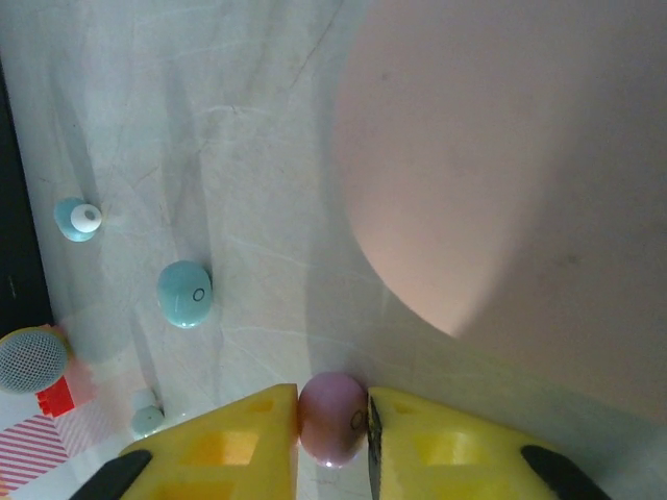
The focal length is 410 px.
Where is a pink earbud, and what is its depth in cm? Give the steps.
Pixel: (334, 421)
Opposite edges: (332, 372), (332, 466)
Apparent size = 466 - 372 = 94 px
True size ≈ 1.9 cm
Depth = focal length × true size / apparent size = 410 × 1.9 / 94 = 8.3 cm
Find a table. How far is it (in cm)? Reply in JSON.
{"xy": [260, 157], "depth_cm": 9.6}
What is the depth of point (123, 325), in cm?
21.2
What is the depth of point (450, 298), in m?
0.071
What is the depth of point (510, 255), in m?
0.061
